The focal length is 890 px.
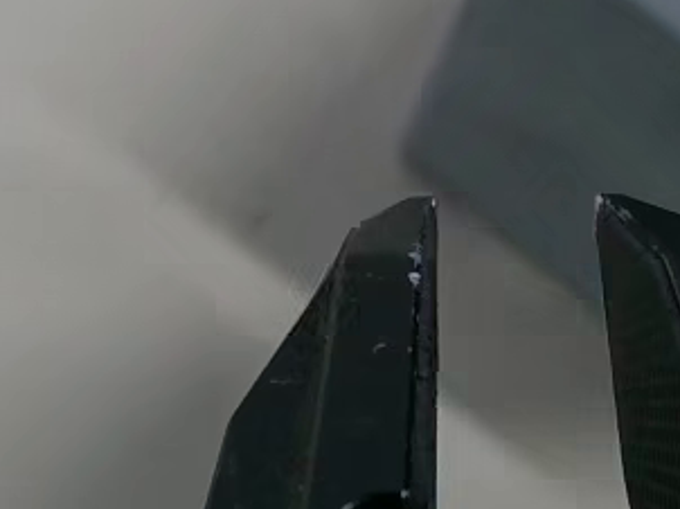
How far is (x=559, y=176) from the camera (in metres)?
0.120

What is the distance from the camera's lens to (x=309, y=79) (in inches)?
6.06

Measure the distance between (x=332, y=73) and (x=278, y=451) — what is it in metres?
0.100

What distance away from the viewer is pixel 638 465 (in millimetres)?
81

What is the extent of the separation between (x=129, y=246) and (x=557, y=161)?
6.6 cm

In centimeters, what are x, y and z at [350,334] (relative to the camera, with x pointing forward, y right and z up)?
(7.2, 0.1, -0.6)

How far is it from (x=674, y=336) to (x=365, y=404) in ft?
0.082

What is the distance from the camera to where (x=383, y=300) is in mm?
75

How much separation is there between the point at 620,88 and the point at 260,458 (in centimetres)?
6.4

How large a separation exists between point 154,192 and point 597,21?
7.6 centimetres

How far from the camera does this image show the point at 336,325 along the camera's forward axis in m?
0.073

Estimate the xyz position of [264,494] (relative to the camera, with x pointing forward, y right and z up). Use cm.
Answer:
(6.4, -0.5, -1.6)

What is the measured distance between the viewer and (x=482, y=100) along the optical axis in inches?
4.70

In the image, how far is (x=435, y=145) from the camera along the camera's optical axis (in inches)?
5.22

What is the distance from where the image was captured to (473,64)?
0.381 ft

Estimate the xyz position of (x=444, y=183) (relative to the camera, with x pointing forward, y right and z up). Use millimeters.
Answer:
(139, 17, 11)

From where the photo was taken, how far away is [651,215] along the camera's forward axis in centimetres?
9.2
